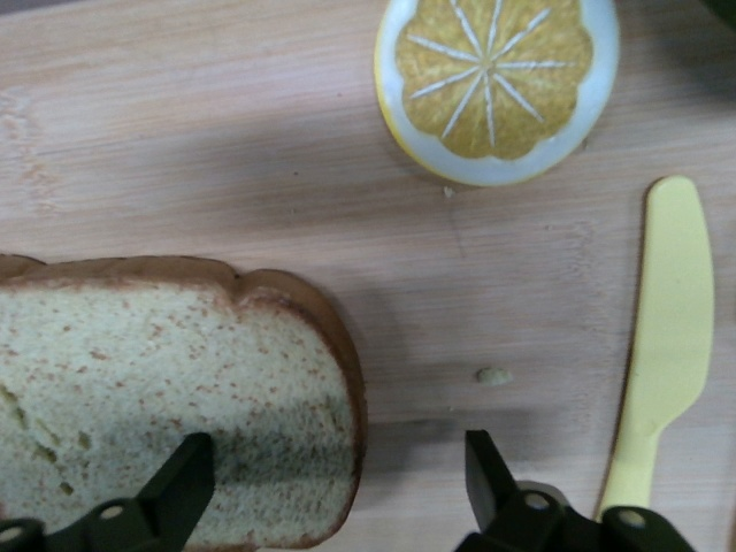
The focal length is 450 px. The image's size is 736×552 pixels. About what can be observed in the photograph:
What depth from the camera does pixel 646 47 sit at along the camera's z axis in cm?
10.6

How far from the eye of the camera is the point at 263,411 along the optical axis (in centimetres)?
13.9

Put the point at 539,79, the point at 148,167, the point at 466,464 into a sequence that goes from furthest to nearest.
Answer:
the point at 466,464 → the point at 148,167 → the point at 539,79

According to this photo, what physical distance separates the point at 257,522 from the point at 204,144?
12.9 cm

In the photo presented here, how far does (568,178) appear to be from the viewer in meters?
0.120

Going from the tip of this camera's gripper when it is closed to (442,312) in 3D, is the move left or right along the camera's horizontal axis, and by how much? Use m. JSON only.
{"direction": "right", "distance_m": 0.033}

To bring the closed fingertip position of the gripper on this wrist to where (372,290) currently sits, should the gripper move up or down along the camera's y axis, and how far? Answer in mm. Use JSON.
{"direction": "up", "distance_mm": 56}

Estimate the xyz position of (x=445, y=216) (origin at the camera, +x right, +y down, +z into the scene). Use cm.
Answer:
(2.1, -1.7, 12.7)

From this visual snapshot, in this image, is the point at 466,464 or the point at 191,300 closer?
the point at 191,300

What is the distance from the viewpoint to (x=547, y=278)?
13.1cm

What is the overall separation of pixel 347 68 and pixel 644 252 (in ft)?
0.317

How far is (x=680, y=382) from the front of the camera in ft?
0.452

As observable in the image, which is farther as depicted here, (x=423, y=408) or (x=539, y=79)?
(x=423, y=408)

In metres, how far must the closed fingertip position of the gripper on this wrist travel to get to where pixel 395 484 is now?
0.027

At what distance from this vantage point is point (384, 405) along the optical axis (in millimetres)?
153

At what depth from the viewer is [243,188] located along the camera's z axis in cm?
12.9

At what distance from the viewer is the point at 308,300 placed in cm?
13.2

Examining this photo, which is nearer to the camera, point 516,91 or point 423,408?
point 516,91

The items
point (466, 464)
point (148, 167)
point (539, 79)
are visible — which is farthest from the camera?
point (466, 464)

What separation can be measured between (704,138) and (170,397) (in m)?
0.168

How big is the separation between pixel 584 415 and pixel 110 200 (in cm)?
16.7

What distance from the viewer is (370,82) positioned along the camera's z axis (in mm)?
116

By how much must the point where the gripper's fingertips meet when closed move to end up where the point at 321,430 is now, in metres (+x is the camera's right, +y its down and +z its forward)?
(-0.005, -0.012, -0.024)

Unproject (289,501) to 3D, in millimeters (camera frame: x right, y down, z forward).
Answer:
(-28, 77, 152)

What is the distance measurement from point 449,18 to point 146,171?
94 mm

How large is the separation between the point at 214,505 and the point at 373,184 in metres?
0.124

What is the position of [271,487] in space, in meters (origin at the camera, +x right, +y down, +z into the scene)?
(-0.033, 0.071, 0.150)
